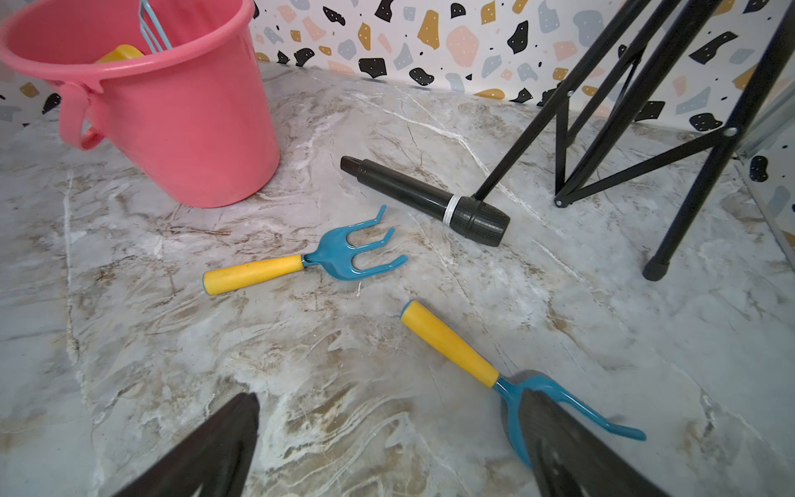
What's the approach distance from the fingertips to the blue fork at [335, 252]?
22.5 cm
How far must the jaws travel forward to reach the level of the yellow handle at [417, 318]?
15.2 cm
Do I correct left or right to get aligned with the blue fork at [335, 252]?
left
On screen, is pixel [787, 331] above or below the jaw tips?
above
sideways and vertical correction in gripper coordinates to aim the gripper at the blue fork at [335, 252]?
left by 6.8 cm; down by 6.3 cm
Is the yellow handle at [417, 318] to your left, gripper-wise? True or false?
false
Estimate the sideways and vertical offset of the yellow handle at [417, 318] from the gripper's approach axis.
right by 2.4 cm; down by 9.2 cm
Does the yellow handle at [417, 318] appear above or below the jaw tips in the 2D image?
above
